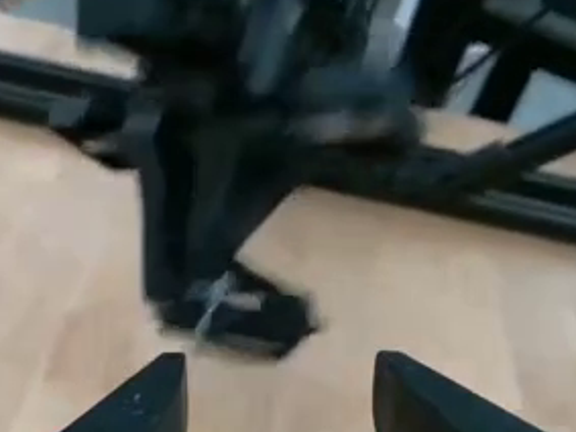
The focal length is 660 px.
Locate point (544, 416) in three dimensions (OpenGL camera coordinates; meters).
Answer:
(0.148, -0.117, -0.390)

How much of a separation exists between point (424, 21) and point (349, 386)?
0.556 m

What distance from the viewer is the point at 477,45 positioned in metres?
0.798

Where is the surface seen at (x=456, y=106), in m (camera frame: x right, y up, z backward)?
(0.206, 0.133, -0.860)

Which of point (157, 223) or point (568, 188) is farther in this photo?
point (568, 188)

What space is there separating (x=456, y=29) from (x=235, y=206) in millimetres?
607

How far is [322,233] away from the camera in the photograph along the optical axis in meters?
0.475

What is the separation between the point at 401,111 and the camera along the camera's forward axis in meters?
0.261

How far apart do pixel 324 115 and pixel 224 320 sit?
0.086 metres

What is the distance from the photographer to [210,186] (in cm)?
27.3

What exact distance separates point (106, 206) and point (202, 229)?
0.197 meters

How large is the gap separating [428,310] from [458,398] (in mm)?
358

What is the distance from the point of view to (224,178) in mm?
272

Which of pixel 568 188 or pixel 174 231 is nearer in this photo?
pixel 174 231

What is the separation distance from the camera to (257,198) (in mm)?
281

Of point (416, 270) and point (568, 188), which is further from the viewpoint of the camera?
point (568, 188)

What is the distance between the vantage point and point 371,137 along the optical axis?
271 mm

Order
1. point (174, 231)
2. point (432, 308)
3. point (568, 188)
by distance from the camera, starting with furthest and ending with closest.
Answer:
1. point (568, 188)
2. point (432, 308)
3. point (174, 231)

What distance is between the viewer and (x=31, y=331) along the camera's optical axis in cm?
34.9

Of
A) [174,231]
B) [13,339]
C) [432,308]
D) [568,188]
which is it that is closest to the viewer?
[174,231]

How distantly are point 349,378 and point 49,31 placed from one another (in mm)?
437

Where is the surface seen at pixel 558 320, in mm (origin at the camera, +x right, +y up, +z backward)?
(181, -72, -460)

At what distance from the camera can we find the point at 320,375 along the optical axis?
0.374 metres
